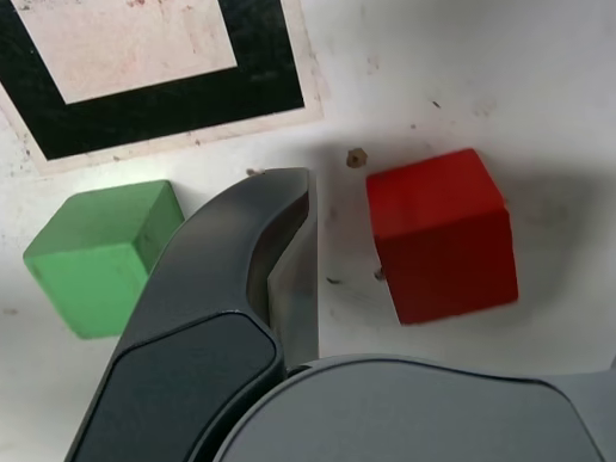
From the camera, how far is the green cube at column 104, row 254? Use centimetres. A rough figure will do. Close to 15 centimetres.
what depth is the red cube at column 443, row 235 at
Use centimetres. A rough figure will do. 14 centimetres or so.
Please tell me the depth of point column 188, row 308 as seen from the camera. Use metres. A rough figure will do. Somewhere near 0.08 metres.
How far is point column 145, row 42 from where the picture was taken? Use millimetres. Estimated at 140 millimetres.
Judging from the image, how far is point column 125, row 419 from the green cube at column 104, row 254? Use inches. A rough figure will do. It comes to 4 inches.
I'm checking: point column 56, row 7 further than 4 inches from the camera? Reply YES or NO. YES.
